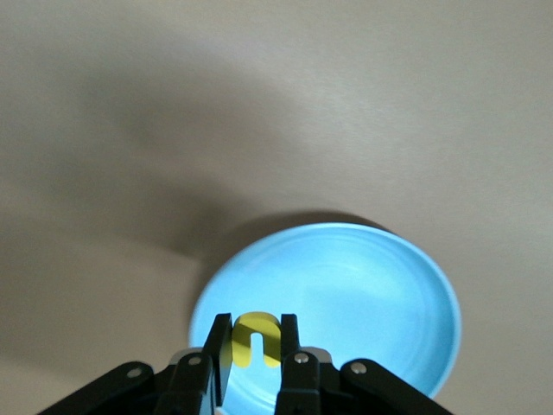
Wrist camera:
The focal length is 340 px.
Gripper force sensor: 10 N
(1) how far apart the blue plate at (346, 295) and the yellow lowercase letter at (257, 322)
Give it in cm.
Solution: 11.7
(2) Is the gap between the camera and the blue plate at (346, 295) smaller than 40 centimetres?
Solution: Yes.
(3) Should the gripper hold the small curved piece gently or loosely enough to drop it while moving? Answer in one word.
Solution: Gently
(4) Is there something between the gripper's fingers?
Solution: Yes, there is.
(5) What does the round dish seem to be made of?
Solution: It seems to be made of plastic.
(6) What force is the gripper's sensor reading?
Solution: The gripper's force sensor reads 10 N.
